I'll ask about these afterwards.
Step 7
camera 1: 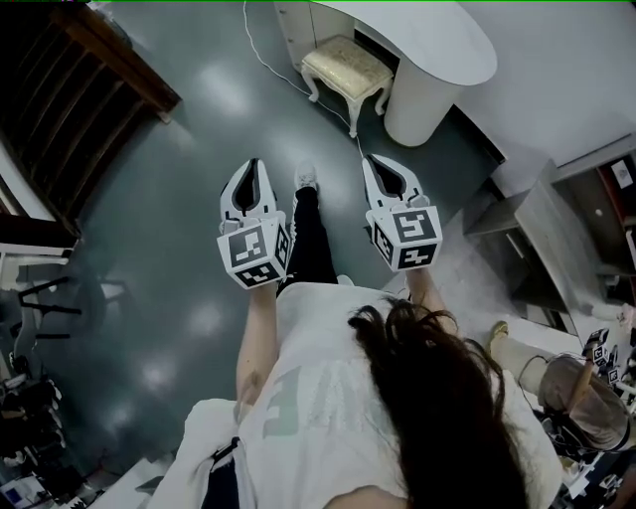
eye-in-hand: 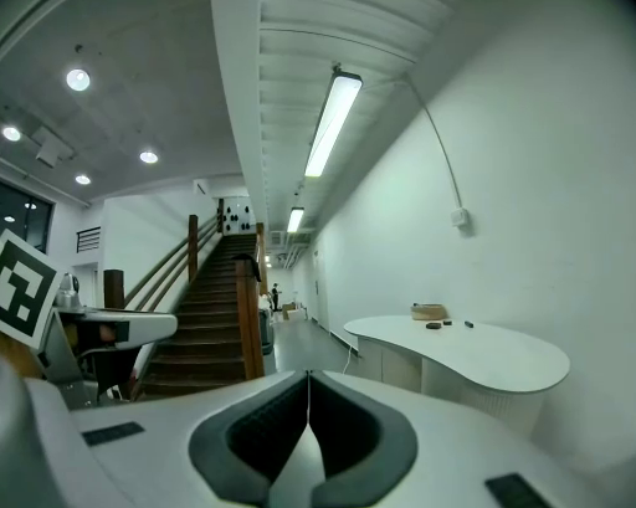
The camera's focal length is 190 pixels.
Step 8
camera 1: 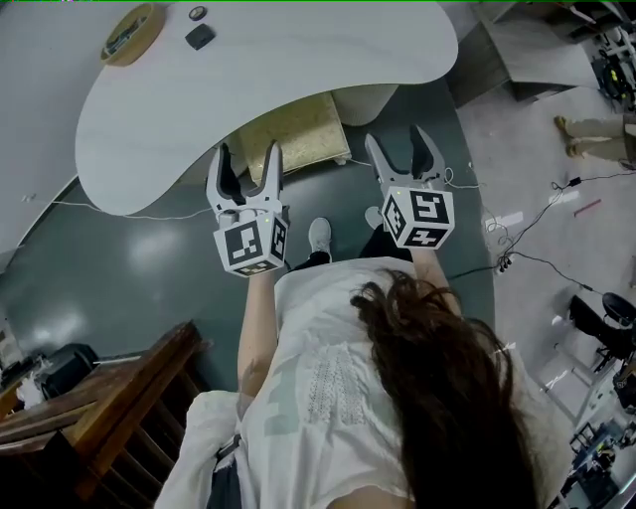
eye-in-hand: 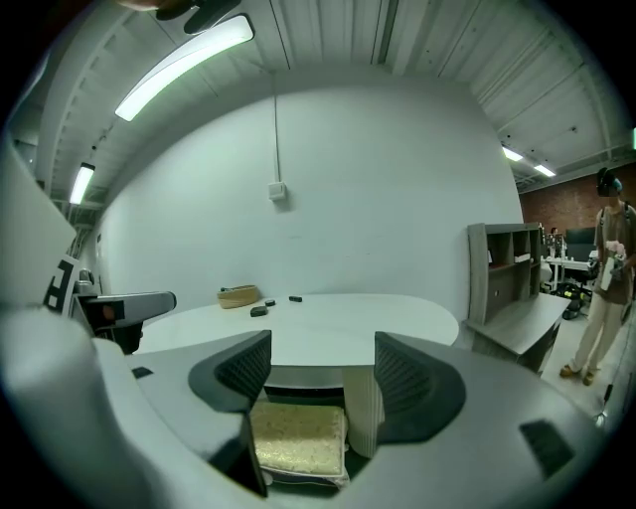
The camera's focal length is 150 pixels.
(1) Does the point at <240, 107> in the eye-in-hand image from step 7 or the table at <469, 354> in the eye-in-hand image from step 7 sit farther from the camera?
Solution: The point at <240, 107> in the eye-in-hand image from step 7.
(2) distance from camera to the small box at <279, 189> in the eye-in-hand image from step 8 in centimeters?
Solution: About 76 cm.
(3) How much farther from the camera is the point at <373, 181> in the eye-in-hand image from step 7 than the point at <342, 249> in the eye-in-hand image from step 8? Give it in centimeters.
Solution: 116 cm.
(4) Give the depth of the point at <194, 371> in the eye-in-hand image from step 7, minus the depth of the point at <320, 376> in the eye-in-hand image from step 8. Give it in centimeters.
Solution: 73 cm.
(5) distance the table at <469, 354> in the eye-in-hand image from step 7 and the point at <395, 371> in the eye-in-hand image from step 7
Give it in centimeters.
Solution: About 51 cm.
